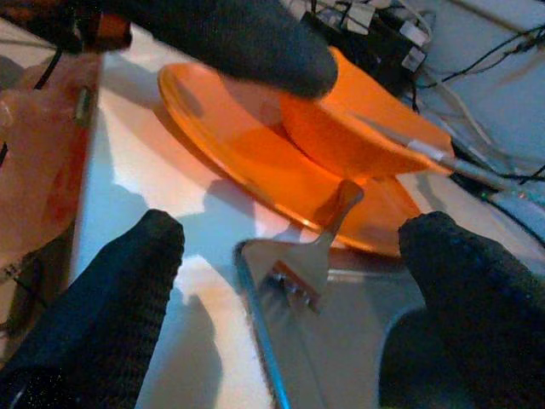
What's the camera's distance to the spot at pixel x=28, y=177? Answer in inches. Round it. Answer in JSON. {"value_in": 14}
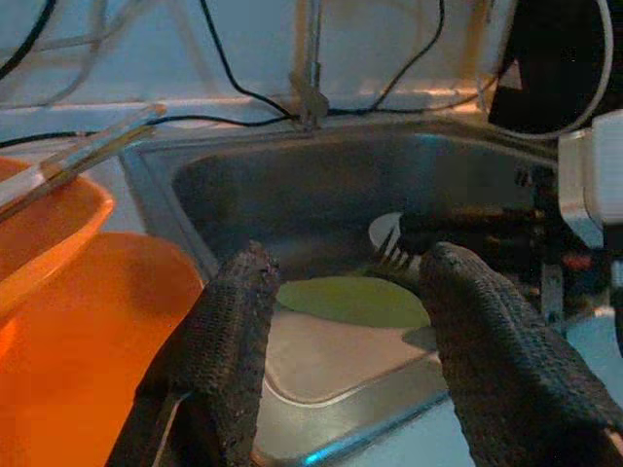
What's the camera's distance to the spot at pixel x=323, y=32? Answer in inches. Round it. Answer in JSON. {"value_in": 23}
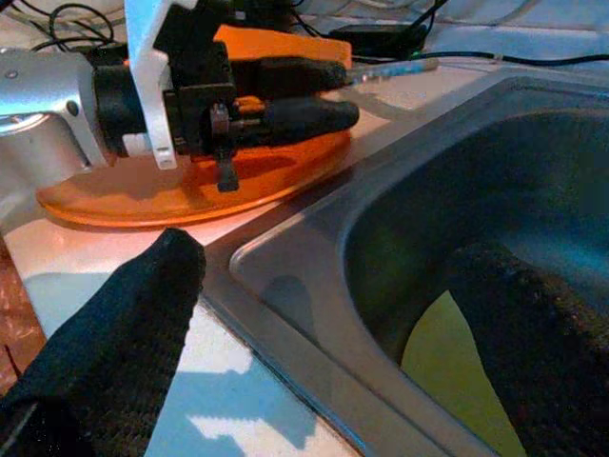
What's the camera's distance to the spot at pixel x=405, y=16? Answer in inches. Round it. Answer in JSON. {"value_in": 21}
